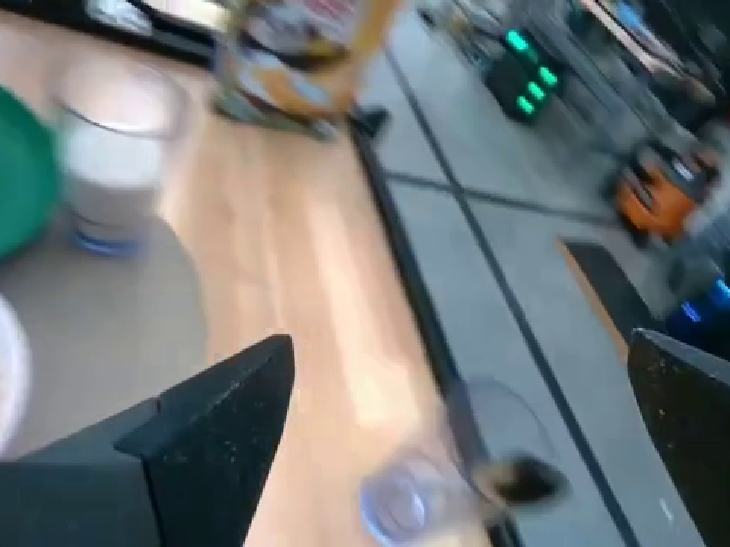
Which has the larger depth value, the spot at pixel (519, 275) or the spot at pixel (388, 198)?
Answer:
The spot at pixel (519, 275) lies farther out.
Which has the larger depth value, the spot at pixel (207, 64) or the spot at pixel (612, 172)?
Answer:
The spot at pixel (612, 172) lies farther out.
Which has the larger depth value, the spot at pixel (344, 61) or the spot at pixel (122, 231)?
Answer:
The spot at pixel (344, 61) lies farther out.
